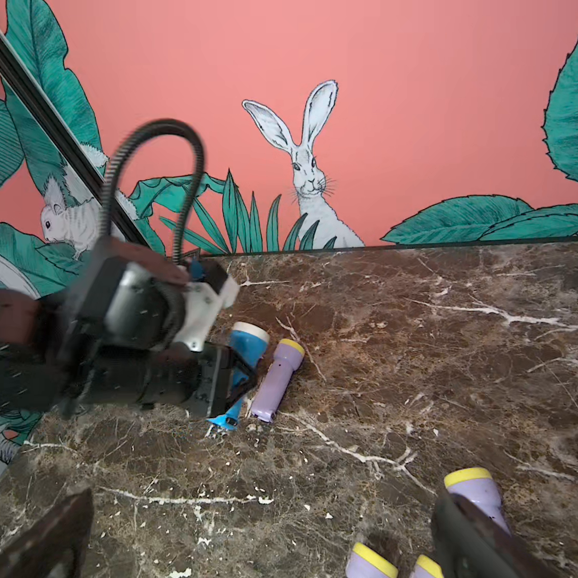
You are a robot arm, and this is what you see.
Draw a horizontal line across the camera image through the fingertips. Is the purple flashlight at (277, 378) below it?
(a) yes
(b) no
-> (b)
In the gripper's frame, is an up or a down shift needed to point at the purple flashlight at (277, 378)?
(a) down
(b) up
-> (a)
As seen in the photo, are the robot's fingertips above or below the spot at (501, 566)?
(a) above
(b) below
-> (a)
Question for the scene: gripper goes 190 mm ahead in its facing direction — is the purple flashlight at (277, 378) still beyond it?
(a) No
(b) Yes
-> (b)
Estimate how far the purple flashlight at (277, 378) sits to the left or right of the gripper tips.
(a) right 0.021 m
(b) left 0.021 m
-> (a)
